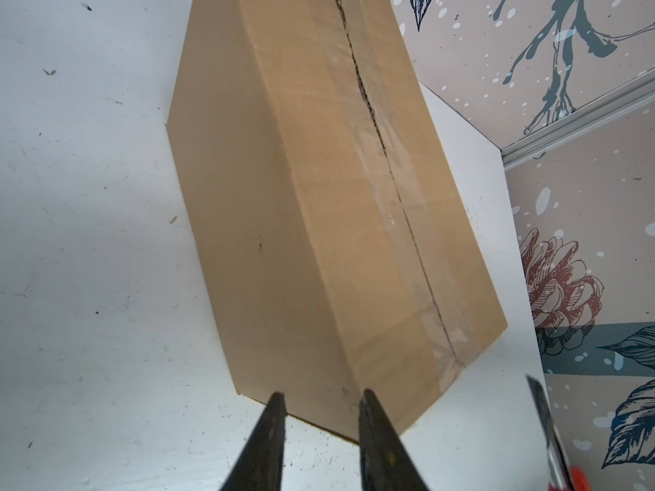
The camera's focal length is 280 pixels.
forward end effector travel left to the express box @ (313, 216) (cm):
4.7
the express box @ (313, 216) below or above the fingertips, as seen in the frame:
above
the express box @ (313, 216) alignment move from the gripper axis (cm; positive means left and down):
[+0.2, -4.5]
